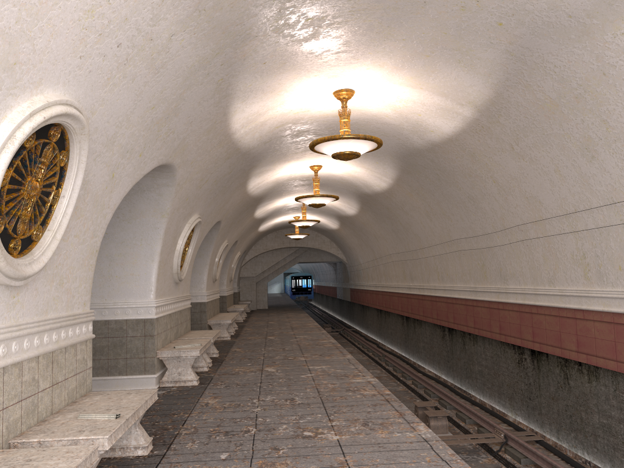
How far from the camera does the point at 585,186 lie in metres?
6.24

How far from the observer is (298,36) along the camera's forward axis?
5.44 m

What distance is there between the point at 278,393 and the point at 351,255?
17627 millimetres

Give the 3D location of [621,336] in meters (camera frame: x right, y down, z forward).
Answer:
(3.50, 1.15, 6.10)

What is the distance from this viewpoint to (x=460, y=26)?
5.33m

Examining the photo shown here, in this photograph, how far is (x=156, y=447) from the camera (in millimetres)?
4818

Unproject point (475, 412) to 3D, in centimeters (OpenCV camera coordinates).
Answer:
(268, 295, 890)

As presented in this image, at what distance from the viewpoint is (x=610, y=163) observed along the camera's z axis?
18.5ft

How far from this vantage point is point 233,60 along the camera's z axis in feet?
17.3

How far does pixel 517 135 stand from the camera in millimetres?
6777

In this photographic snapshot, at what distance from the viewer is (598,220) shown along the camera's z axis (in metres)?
6.25

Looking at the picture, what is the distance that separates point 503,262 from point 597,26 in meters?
5.13

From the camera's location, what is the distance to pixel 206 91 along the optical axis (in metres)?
5.54

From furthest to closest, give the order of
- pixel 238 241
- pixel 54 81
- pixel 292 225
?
1. pixel 292 225
2. pixel 238 241
3. pixel 54 81

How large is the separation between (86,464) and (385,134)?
24.0 ft

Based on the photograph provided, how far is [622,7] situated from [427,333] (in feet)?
35.8

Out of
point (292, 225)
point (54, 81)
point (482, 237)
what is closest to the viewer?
point (54, 81)

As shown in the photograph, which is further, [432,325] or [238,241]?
[238,241]

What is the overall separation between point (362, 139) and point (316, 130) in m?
2.41

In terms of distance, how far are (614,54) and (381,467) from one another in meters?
3.95

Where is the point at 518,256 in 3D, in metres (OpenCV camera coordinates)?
(3.24, 0.35, 8.45)

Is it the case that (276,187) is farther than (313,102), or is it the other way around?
(276,187)

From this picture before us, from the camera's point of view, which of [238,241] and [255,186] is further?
[238,241]
